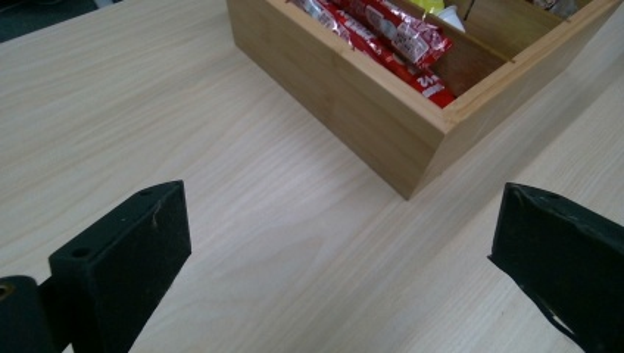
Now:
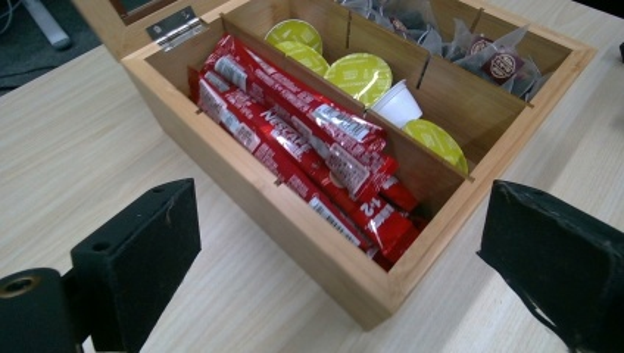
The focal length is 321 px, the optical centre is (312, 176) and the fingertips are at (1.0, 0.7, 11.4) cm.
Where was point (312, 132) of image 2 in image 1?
[383, 16]
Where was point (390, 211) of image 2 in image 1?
[441, 87]
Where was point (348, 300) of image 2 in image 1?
[395, 163]
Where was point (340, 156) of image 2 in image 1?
[406, 32]
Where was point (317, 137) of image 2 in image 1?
[387, 20]
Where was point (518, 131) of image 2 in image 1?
[555, 36]
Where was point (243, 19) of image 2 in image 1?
out of view
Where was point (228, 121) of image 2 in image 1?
[311, 9]
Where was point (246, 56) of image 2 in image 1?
out of view
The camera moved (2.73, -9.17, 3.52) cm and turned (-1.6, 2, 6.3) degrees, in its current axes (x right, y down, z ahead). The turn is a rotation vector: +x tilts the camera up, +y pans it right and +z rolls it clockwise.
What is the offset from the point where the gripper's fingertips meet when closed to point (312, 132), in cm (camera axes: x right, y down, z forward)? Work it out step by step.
Match in image 1: (383, 16)
Lens distortion: small
With the camera's turn undone = (383, 16) rotated by (1.6, -2, -6.3) degrees = (354, -1)
Disparity in y = -1 - 132 = -133 px
Pixels from centre = -1 - 176 = -177 px
Depth = (focal length * move down - pixels from centre * move ahead) / disparity = (321 * (-9.17) - (-177) * 3.52) / (-133) = (-2943.57 - (-623.04)) / (-133) = -2320.53 / (-133) = 17.4 cm
Right of the camera = (x - centre x) * depth / focal length = (312 - 312) * 17.4 / 321 = 0.0 cm
Down from the camera = (y - centre y) * depth / focal length = (132 - 176) * 17.4 / 321 = -2.4 cm
From the fingertips = (right, down, depth) - fingertips = (0.0, -2.4, 17.4) - (1.0, 0.7, 11.4) = (-1.0, -3.1, 6.0) cm
Would closing now pinch that exact spot? no
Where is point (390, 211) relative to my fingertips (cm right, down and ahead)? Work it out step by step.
Match in image 1: (441, 87)
Lens distortion: small
With the camera's turn undone = (441, 87) rotated by (1.6, -2, -6.3) degrees = (418, 65)
Disparity in y = 65 - 211 = -146 px
Pixels from centre = 65 - 176 = -111 px
Depth = (focal length * move down - pixels from centre * move ahead) / disparity = (321 * (-9.17) - (-111) * 3.52) / (-146) = (-2943.57 - (-390.72)) / (-146) = -2552.85 / (-146) = 17.5 cm
Right of the camera = (x - centre x) * depth / focal length = (390 - 312) * 17.5 / 321 = 4.3 cm
Down from the camera = (y - centre y) * depth / focal length = (211 - 176) * 17.5 / 321 = 1.9 cm
From the fingertips = (right, down, depth) - fingertips = (4.3, 1.9, 17.5) - (1.0, 0.7, 11.4) = (3.3, 1.2, 6.1) cm
Would closing now pinch that exact spot? no
